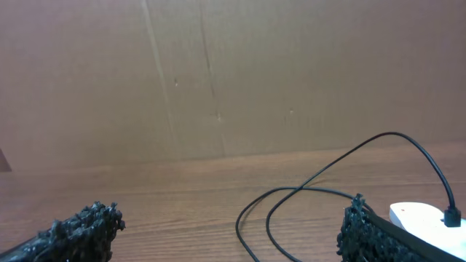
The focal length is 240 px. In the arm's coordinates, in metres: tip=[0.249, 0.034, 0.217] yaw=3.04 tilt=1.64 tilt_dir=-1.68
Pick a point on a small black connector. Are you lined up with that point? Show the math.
Small black connector: pixel (452, 215)
Spot straight below the gripper: below the image
Error right in the image ≈ 0.224 m
Error up in the image ≈ 0.138 m
Image right, in the arm's axes = (cos(yaw), sin(yaw)) = (cos(3.04), sin(3.04)) = (-0.995, 0.101)
Image up, in the arm's axes = (-sin(yaw), cos(yaw)) = (-0.101, -0.995)
Move = error right × image right + error up × image up = 0.224 × (-0.995, 0.101) + 0.138 × (-0.101, -0.995) = (-0.237, -0.115) m
Goal = tip + move = (0.249, 0.034) + (-0.237, -0.115) = (0.012, -0.081) m
Length of the move = √((-0.237)² + (-0.115)²) = 0.263 m
Lined up (within 0.02 m)? 0.263 ≥ 0.02, so no
